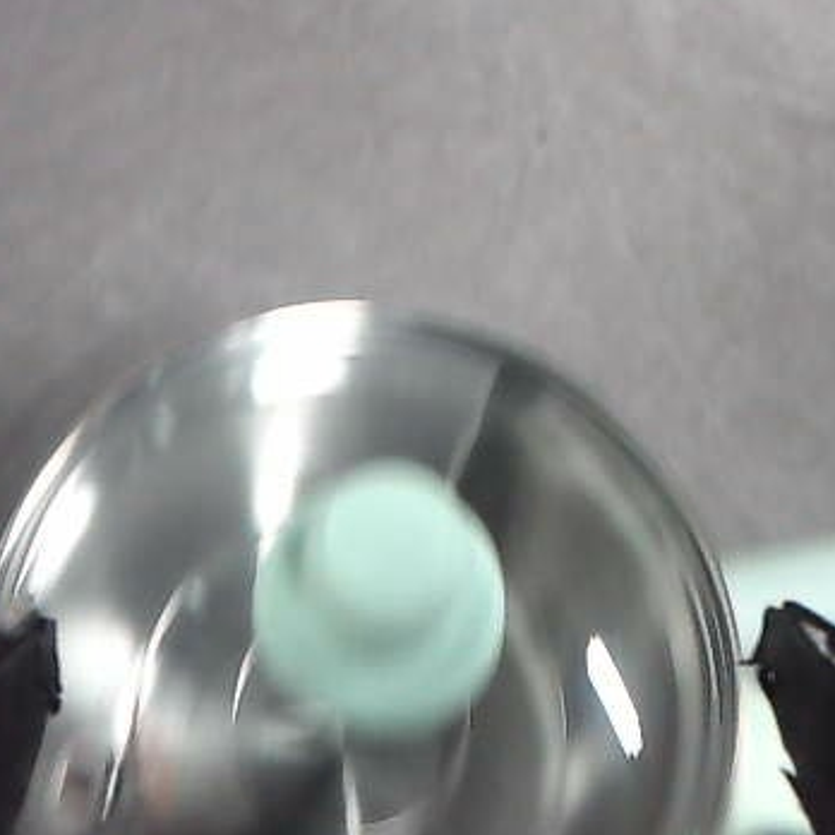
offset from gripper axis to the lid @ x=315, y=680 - left by 0.7 in and down by 2.1 in
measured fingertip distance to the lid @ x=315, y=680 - 3.4 in
